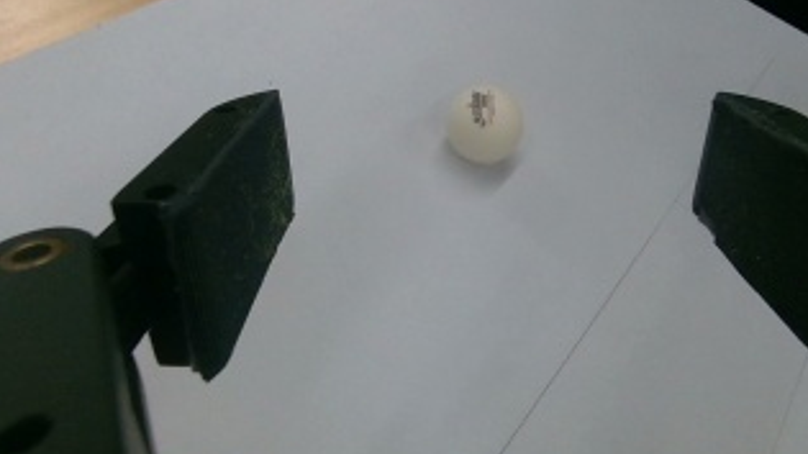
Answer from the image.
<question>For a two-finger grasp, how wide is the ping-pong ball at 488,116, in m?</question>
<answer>Approximately 0.037 m.</answer>
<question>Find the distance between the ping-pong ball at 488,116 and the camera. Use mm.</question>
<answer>Approximately 271 mm.</answer>
